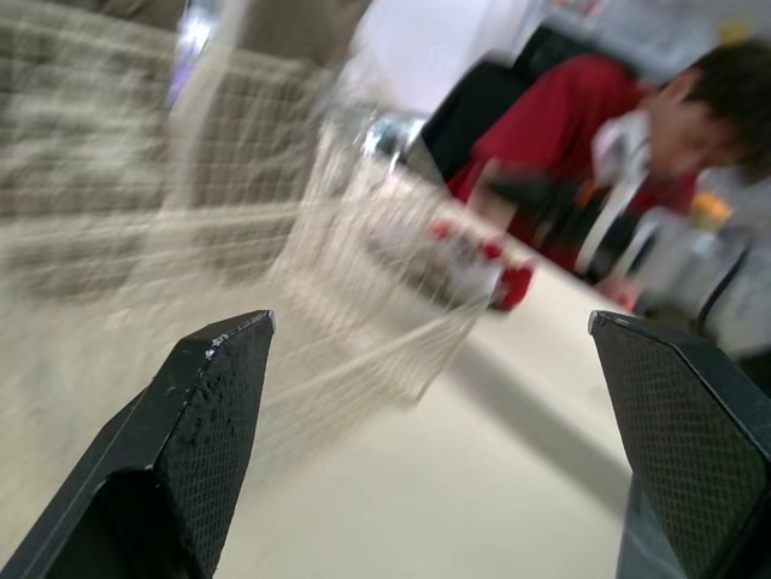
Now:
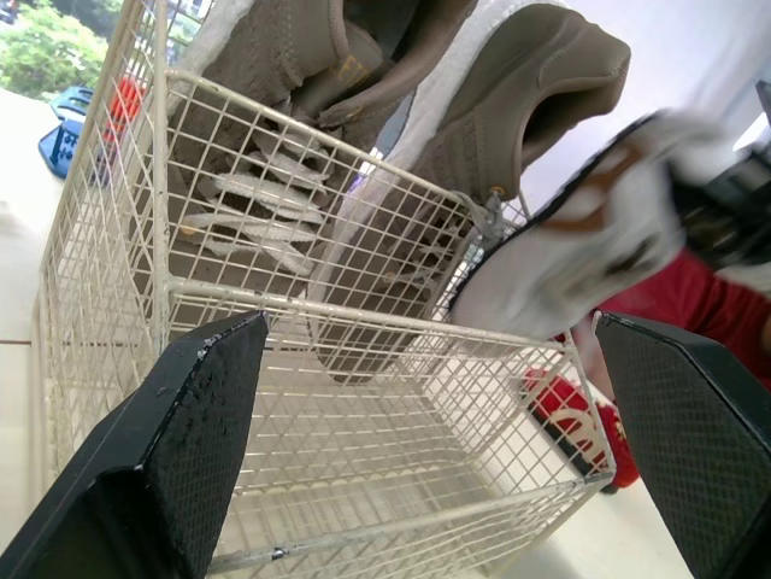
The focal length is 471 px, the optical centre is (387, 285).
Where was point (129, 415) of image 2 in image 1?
on the gripper
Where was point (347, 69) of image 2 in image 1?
out of view
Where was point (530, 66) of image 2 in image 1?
out of view
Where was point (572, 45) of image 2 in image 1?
out of view
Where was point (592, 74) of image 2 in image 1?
out of view
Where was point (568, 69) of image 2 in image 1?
out of view
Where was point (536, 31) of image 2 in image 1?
out of view
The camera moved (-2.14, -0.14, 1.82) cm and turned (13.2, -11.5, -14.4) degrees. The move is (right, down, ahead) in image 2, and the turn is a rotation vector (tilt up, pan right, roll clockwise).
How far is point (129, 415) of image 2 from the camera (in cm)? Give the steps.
Match in image 1: it moves with the camera, so can't triangulate
Depth by eye ~ 6.2 cm
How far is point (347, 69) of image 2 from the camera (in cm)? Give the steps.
Match in image 1: out of view, so can't triangulate
Depth by eye ~ 18.0 cm
